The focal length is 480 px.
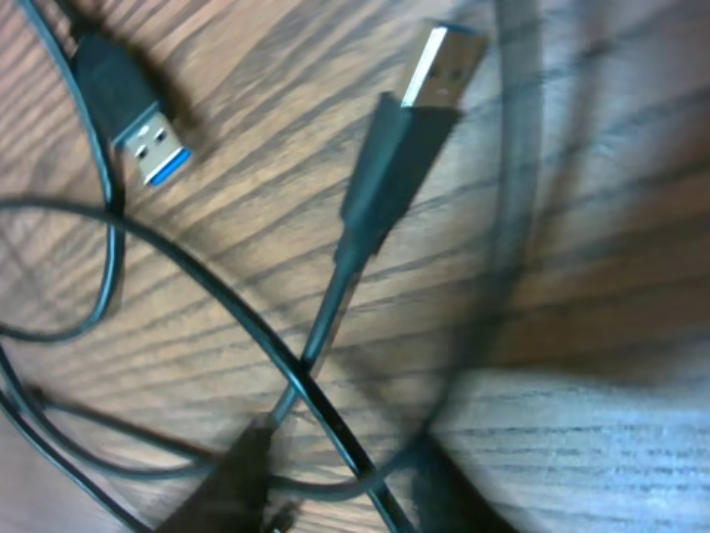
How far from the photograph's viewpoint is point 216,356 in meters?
0.152

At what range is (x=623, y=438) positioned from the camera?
9.4 cm

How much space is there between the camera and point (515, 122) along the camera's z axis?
0.084 metres

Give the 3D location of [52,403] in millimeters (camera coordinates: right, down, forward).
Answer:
(-149, 67, 232)

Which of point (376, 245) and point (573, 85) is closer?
point (573, 85)

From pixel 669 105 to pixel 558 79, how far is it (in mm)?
17

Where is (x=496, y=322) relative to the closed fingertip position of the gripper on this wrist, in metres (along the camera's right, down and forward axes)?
(0.030, -0.023, 0.004)

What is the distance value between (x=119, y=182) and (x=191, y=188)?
30 millimetres

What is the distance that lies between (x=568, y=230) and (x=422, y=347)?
0.138 ft

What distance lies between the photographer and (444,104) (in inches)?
3.41

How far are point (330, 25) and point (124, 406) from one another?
171 mm

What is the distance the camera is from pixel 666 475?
93mm

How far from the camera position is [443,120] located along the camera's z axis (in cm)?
8.9

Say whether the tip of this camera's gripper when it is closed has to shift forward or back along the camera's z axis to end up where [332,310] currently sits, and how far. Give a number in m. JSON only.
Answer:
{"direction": "forward", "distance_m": 0.023}

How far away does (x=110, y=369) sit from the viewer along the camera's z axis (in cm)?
19.0

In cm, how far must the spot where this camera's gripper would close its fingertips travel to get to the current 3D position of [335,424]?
2.7

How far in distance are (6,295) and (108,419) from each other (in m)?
0.075

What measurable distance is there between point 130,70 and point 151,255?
5.7 cm

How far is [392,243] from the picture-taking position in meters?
0.105

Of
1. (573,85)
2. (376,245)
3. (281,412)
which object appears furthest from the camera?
(281,412)

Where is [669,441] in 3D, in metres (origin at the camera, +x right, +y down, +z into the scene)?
(0.059, 0.033, 0.090)

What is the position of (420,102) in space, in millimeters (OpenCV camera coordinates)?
(12, -29, 85)

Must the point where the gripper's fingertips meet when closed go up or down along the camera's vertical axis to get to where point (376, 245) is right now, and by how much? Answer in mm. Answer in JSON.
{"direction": "up", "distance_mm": 39}

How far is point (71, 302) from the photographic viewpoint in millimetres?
187

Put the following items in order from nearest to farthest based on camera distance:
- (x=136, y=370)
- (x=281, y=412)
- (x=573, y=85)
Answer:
(x=573, y=85) < (x=281, y=412) < (x=136, y=370)

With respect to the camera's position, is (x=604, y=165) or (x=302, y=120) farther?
(x=302, y=120)

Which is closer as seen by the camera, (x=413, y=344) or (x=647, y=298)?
(x=647, y=298)
